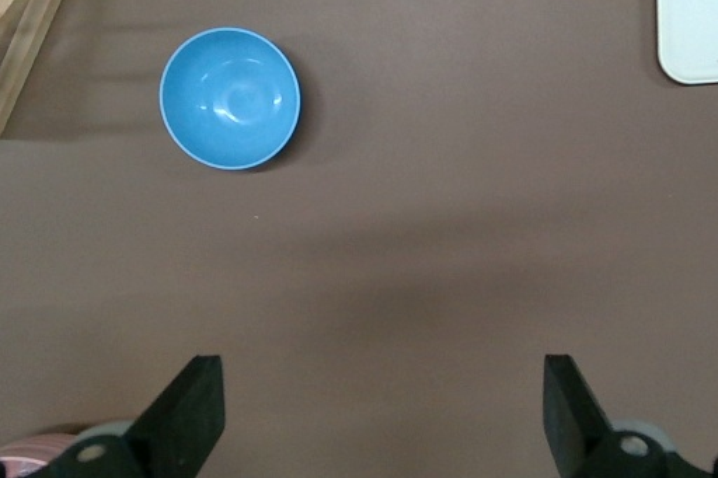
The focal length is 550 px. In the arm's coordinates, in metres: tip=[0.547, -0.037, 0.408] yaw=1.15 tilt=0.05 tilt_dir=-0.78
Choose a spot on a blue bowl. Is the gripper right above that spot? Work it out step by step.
Blue bowl: pixel (229, 89)
Where the gripper would land: (417, 168)
Error right in the picture ≈ -0.188 m
Error up in the picture ≈ 0.087 m
Picture right, in the arm's axes = (cos(yaw), sin(yaw)) = (cos(1.15), sin(1.15)) = (0.408, 0.913)
Picture up, in the arm's axes = (-sin(yaw), cos(yaw)) = (-0.913, 0.408)
Move = error right · picture right + error up · picture up = -0.188 · (0.408, 0.913) + 0.087 · (-0.913, 0.408) = (-0.156, -0.136) m
Target = tip + move = (0.547, -0.037) + (-0.156, -0.136) = (0.391, -0.173) m
Length of the move = √((-0.156)² + (-0.136)²) = 0.207 m
Lined up (within 0.02 m)? 0.207 ≥ 0.02, so no
